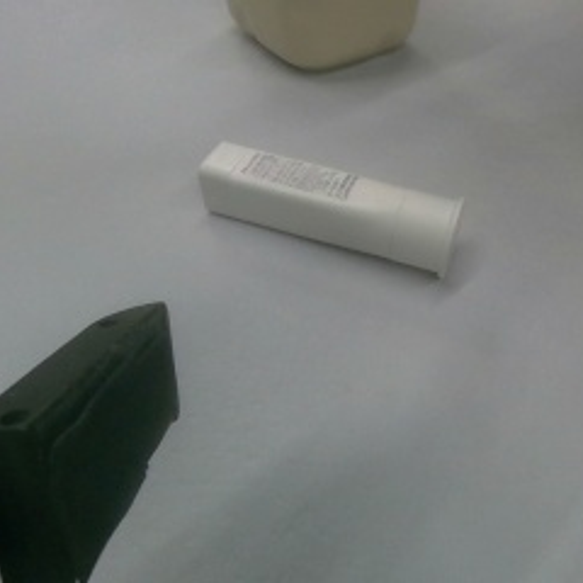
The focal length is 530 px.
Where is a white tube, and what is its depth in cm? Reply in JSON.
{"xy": [329, 205], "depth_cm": 17.0}
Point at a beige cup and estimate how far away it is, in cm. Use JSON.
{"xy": [321, 30], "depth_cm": 23.8}
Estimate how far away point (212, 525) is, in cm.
12.4
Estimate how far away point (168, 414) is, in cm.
9.0
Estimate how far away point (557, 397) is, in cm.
15.3
